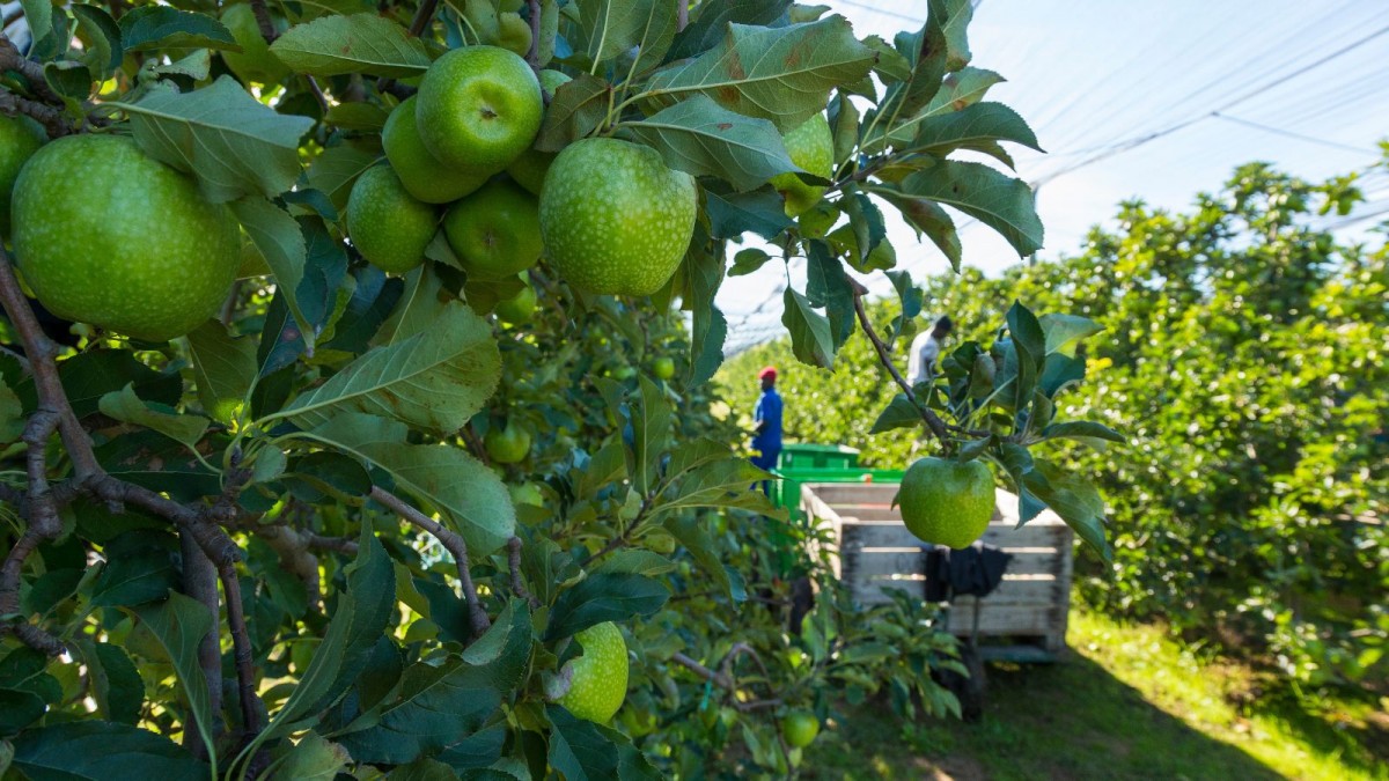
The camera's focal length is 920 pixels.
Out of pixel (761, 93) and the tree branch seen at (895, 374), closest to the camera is pixel (761, 93).
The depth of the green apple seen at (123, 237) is 32.2 cm.
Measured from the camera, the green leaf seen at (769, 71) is 35.1 cm away.
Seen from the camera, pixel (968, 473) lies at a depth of 56.2 cm.
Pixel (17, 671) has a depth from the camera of 32.6 cm.
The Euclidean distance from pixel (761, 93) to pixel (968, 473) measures 30.2 cm.
